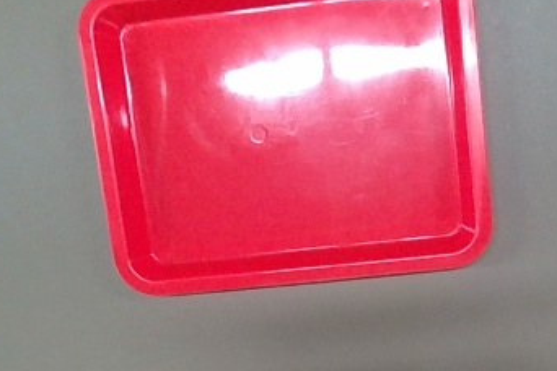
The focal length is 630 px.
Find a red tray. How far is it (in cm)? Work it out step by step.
Pixel: (287, 114)
Edges: (96, 150), (481, 103)
Span in the image = √((481 − 96)² + (150 − 103)²) = 388 px
True span ≈ 32.9 cm
Distance = focal length × true span / span in the image = 630 × 32.9 / 388 = 53.4 cm
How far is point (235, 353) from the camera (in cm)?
59.3
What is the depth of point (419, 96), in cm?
55.1
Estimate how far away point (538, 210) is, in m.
0.562
